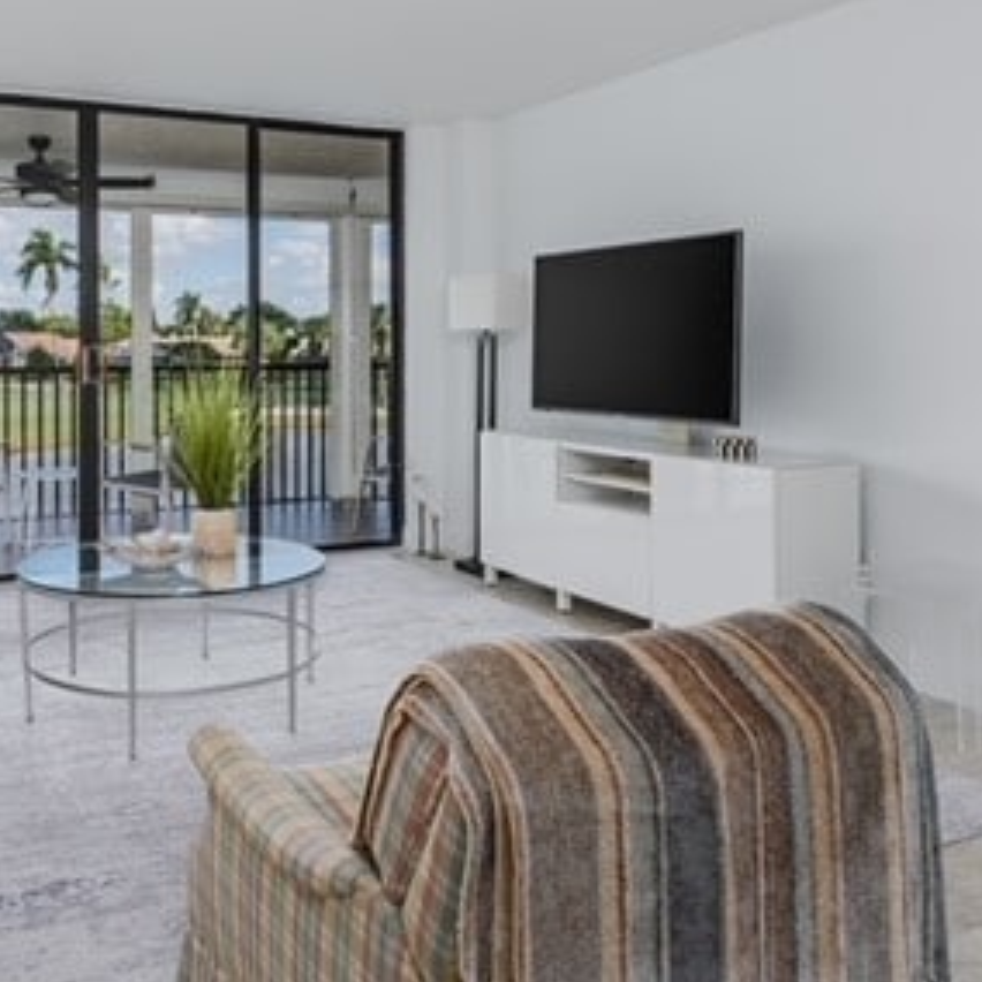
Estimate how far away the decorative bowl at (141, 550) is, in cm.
357.4
